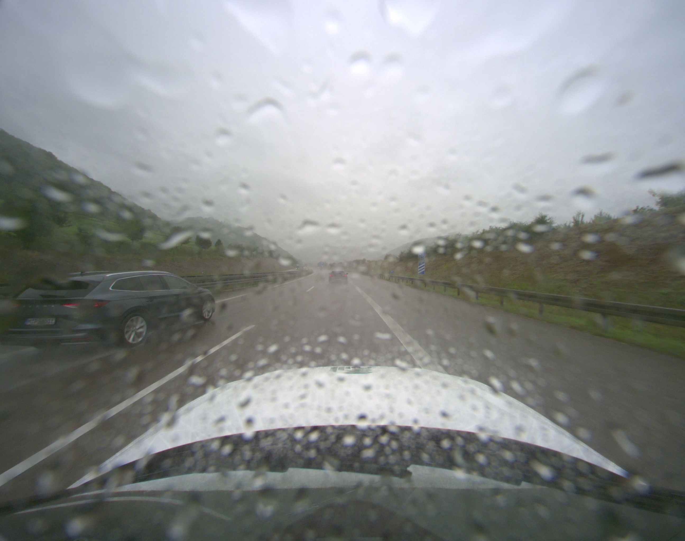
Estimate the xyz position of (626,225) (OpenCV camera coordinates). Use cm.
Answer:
(1545, -235, 1416)

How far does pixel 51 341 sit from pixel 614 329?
37.9ft

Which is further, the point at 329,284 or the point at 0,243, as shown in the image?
the point at 0,243

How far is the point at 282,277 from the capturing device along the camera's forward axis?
40.0 m

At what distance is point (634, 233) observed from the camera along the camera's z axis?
12.9 metres

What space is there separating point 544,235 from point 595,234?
5193 mm

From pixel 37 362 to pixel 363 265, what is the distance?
75138 millimetres

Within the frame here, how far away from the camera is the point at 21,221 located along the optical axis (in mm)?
29348

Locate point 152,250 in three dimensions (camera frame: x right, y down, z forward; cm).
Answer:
(-4204, -400, 5531)

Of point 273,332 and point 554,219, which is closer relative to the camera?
point 273,332

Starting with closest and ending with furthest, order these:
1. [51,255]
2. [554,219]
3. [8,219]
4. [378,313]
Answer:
[378,313]
[554,219]
[8,219]
[51,255]

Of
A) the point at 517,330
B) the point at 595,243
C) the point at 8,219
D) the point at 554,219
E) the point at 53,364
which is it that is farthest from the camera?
the point at 8,219

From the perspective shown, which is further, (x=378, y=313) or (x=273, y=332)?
(x=378, y=313)

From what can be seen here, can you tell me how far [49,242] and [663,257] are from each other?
5837 centimetres

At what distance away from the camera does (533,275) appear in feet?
49.2

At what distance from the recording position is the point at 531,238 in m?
21.3

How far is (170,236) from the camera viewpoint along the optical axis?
6301cm

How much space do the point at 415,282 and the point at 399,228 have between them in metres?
5.49

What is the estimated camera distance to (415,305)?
2503 centimetres

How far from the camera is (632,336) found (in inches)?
213

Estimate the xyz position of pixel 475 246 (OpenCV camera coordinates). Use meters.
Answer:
(15.22, -2.60, 30.45)

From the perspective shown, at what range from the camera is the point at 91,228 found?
3682 centimetres

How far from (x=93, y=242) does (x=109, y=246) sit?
355 inches
